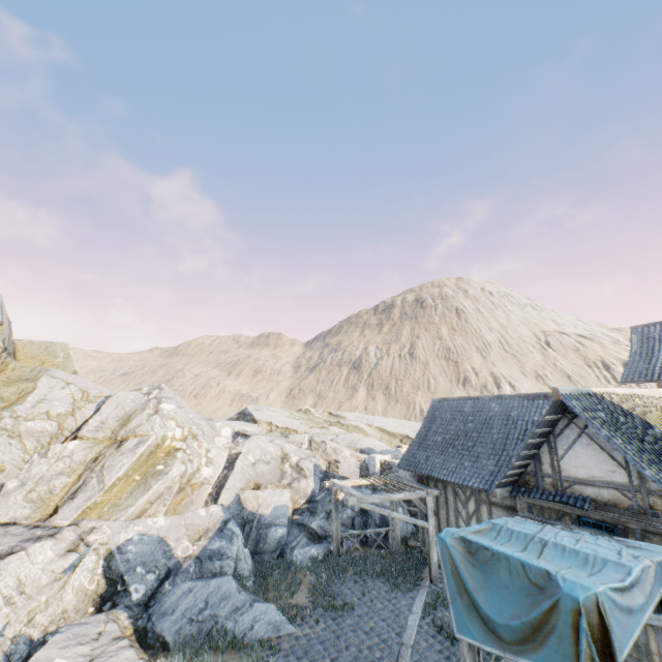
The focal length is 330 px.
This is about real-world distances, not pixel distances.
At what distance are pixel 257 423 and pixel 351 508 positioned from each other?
47.8 ft

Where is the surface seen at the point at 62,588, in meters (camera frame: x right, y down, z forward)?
(-8.15, 7.80, 10.05)

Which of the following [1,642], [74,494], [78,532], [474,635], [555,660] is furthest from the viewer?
[74,494]

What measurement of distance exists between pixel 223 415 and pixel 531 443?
74686 millimetres

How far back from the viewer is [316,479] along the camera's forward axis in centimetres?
1878

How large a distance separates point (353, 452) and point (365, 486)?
4417 millimetres

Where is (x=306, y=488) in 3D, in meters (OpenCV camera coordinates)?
(-1.30, 8.46, 17.75)

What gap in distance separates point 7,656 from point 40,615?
0.89 meters

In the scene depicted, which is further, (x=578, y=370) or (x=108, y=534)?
(x=578, y=370)

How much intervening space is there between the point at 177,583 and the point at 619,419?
1357 cm

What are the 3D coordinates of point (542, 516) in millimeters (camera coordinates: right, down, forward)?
(5727, 5027, 8961)

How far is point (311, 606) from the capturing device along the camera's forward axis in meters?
10.4

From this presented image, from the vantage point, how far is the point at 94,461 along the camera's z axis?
46.5 feet

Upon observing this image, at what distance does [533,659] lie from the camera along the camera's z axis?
18.9ft

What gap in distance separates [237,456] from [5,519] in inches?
347

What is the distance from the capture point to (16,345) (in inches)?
814

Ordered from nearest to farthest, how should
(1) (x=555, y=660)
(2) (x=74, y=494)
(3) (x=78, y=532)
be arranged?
(1) (x=555, y=660), (3) (x=78, y=532), (2) (x=74, y=494)

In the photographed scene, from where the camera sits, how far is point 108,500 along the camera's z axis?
1295 centimetres

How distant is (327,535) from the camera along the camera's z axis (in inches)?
585

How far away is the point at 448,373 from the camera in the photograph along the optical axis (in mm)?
70125

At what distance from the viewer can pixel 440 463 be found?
13141 millimetres

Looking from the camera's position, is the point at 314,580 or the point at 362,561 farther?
the point at 362,561

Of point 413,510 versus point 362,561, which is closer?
point 362,561
